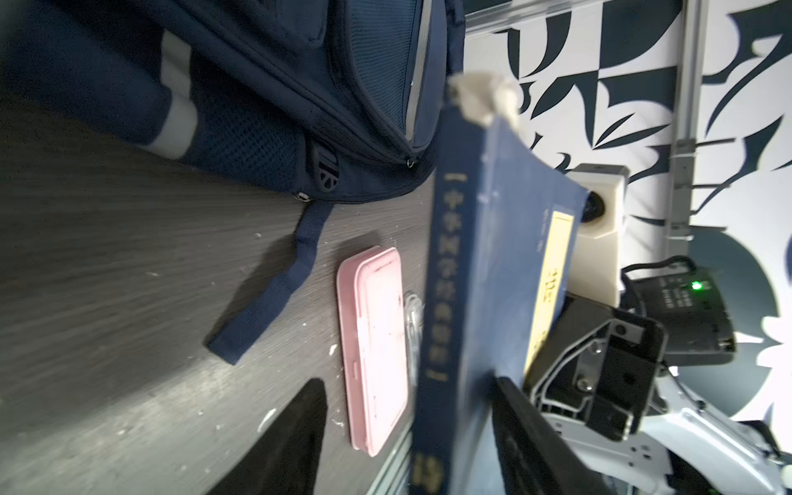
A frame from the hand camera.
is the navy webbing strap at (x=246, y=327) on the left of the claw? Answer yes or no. yes
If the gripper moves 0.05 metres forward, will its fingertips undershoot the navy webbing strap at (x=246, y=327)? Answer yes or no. yes
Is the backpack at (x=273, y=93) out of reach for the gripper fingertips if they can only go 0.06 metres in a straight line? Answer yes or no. yes
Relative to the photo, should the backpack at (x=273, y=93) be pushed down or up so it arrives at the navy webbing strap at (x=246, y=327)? down
